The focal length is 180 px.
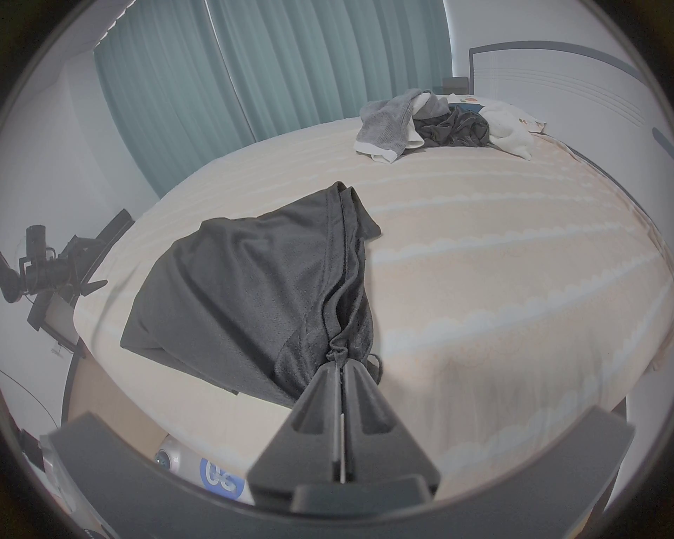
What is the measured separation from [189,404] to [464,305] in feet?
0.733

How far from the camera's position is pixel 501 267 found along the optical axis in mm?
121

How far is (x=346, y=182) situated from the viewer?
269mm

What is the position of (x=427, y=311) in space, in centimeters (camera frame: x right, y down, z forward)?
(6.2, 2.9, 11.6)

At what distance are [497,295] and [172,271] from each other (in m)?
0.309

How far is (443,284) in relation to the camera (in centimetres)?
12.6

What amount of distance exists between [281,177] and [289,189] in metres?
0.089

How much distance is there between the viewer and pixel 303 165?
374 millimetres

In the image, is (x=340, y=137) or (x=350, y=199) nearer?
(x=350, y=199)

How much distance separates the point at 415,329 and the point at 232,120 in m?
1.946

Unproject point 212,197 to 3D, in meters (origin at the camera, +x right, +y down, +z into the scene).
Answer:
(-0.326, -0.191, 0.404)

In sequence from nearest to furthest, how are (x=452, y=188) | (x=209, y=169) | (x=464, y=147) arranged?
(x=452, y=188) < (x=464, y=147) < (x=209, y=169)

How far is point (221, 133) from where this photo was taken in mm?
1239

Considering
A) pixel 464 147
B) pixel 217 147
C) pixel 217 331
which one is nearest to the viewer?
pixel 217 331

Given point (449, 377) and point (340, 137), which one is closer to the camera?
point (449, 377)

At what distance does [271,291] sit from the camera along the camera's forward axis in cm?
13.6

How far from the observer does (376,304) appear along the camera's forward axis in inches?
5.05

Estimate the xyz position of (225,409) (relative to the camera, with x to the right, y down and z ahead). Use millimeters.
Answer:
(-78, 97, 96)

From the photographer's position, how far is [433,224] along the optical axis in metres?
0.171

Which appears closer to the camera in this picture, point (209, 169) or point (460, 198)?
point (460, 198)

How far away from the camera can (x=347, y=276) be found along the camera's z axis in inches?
5.15

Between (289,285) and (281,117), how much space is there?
5.556 ft
